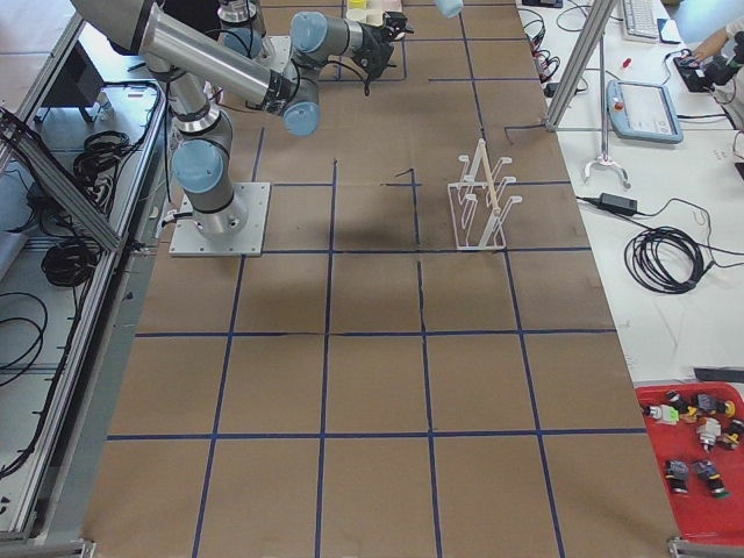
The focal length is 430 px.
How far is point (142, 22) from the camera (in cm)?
72.2
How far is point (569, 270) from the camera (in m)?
1.145
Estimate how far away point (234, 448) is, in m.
0.933
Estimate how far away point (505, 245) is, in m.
1.180
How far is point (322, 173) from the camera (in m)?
1.318
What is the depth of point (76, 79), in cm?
217.7
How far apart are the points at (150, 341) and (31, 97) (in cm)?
108.8
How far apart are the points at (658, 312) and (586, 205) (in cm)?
38.1
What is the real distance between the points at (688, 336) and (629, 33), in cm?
134.1
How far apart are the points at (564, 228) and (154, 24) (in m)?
1.074
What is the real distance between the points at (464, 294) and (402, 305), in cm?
16.4
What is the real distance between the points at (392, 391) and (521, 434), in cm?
29.6
